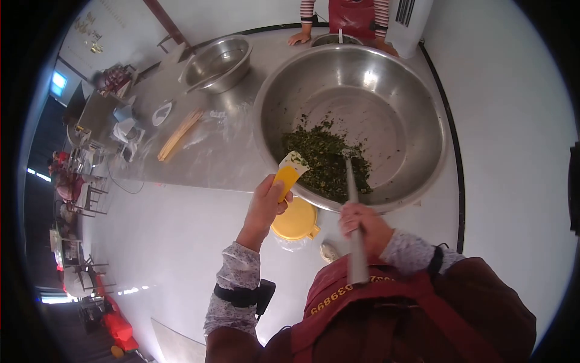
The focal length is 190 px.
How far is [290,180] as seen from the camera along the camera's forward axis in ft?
1.17

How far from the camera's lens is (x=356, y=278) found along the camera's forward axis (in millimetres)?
231

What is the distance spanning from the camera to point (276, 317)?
43.20 inches

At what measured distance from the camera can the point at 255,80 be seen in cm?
83.6

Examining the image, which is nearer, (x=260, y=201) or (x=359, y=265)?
(x=359, y=265)

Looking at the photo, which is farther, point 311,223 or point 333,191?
point 311,223

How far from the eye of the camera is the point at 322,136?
0.67 m

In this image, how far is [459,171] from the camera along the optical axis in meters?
0.98

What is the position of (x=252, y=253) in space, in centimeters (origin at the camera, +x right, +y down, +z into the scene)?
(-7.9, 10.5, 28.1)

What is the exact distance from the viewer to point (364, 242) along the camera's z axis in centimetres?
30.4

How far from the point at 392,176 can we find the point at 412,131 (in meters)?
0.19

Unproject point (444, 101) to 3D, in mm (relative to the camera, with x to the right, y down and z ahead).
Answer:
(1190, -723, 1060)

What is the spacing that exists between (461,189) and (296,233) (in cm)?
117.0

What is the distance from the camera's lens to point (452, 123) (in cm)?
101.4

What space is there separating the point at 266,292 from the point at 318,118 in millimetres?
639

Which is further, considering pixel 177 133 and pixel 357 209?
pixel 177 133

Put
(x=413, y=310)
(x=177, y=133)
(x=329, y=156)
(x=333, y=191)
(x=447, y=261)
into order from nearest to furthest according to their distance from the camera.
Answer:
(x=413, y=310) < (x=447, y=261) < (x=333, y=191) < (x=329, y=156) < (x=177, y=133)

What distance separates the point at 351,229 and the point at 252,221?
16.8 cm

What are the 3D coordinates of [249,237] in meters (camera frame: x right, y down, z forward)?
(-0.084, 0.079, 0.285)

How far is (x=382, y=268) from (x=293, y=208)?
1.946ft

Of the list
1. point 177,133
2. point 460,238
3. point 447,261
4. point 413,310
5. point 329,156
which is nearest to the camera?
point 413,310

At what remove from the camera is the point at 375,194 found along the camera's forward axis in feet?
1.99

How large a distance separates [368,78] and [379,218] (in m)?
0.65
